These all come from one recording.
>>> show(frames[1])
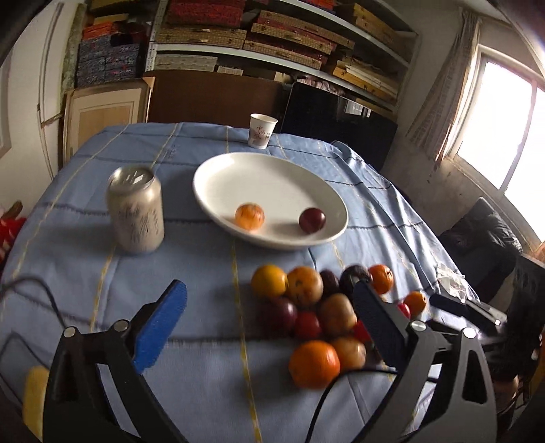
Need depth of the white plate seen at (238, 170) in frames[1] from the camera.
39.1 centimeters
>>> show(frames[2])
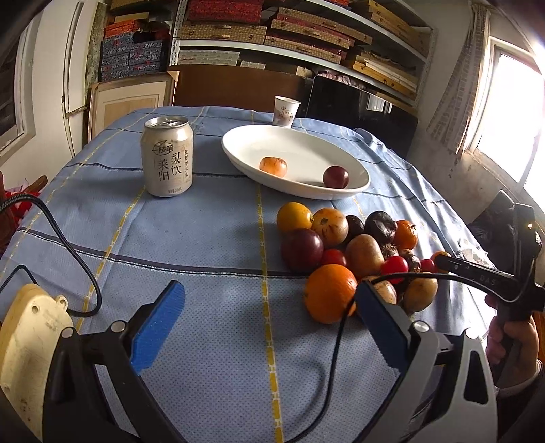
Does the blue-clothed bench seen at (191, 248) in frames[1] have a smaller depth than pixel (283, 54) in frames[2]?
Yes
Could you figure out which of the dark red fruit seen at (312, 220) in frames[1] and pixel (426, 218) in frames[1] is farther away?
Pixel (426, 218) in frames[1]
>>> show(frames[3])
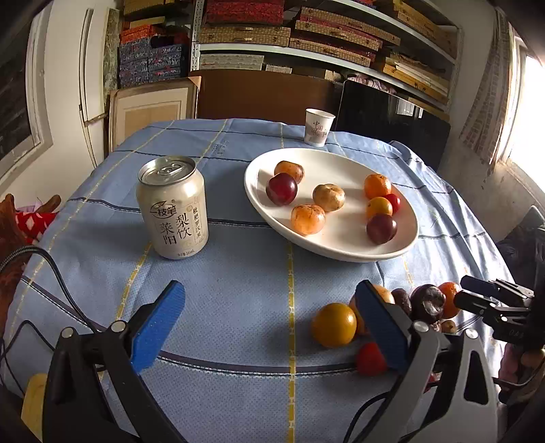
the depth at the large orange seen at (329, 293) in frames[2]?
14.2 centimeters
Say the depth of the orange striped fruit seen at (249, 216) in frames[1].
26.4 centimeters
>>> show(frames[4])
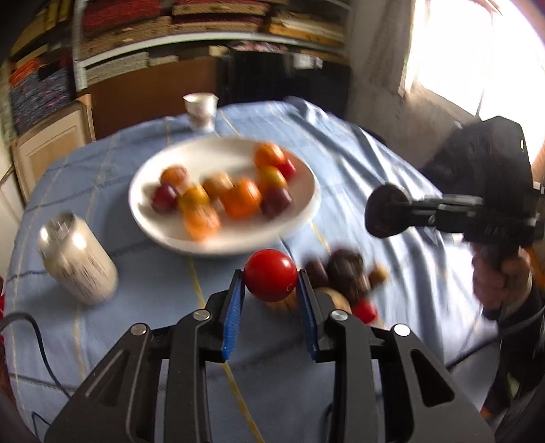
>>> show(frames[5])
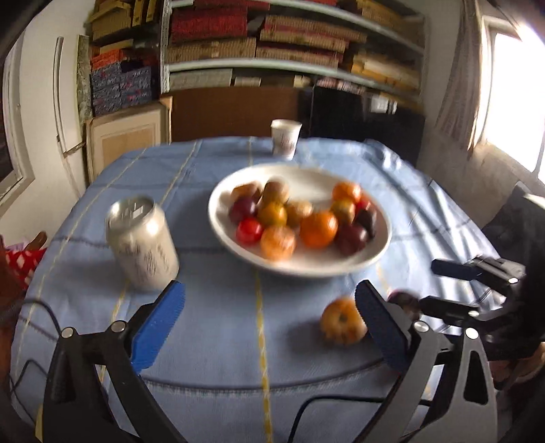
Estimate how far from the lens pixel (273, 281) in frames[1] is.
20.6 centimeters
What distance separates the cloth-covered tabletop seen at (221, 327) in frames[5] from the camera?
17.9 centimeters
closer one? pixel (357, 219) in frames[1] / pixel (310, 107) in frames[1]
Pixel (357, 219) in frames[1]
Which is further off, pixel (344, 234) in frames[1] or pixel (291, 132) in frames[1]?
Pixel (291, 132) in frames[1]
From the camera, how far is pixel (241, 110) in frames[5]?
113.0 centimeters
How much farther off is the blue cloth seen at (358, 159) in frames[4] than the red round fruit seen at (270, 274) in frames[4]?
29.1 centimeters
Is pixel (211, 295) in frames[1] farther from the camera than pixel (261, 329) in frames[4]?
Yes
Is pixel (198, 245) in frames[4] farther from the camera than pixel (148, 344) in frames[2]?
Yes
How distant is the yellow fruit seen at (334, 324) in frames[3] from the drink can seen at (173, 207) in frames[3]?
15.5 centimeters
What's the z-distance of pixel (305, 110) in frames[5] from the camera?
116.7 centimeters
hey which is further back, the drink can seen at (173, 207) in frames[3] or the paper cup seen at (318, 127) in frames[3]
The paper cup
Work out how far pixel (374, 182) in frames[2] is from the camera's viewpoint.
40.4 centimeters
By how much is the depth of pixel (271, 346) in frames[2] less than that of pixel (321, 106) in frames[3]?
99.2 centimeters
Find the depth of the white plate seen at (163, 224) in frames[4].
23.1 centimeters
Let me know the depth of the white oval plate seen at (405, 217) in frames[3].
26.5 centimeters
